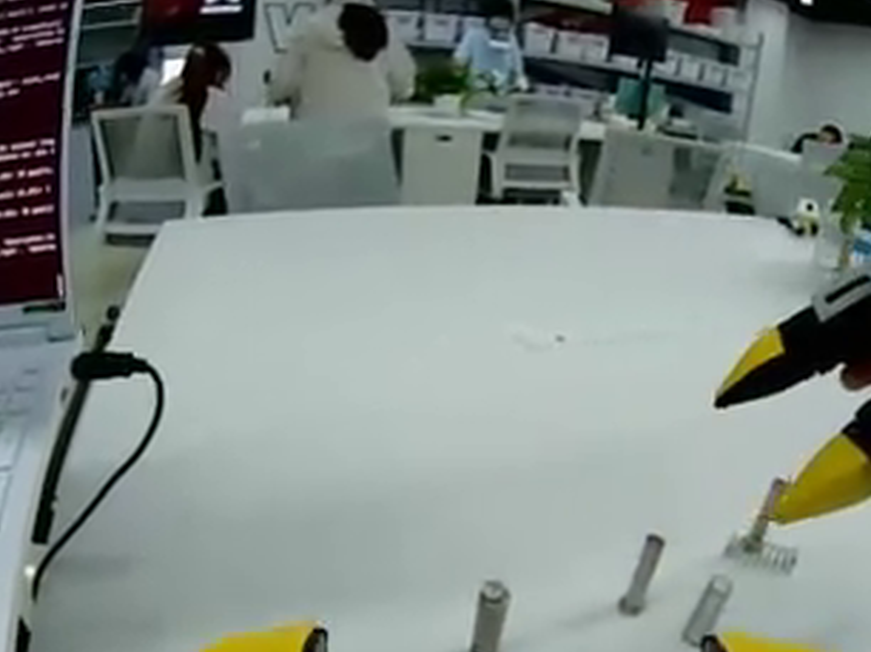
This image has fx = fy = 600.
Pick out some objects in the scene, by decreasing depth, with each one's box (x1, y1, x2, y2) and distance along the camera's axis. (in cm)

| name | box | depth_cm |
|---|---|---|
| black computer monitor | [609, 6, 669, 65] | 401.5 |
| green potted plant | [416, 57, 473, 105] | 351.4 |
| white office chair | [589, 125, 675, 211] | 326.7 |
| white office chair | [490, 94, 586, 205] | 311.7 |
| white office chair | [401, 125, 484, 205] | 296.5 |
| white office chair | [91, 105, 216, 239] | 200.6 |
| white office chair | [219, 120, 398, 214] | 122.2 |
| silver metal cylinder | [683, 575, 732, 646] | 34.4 |

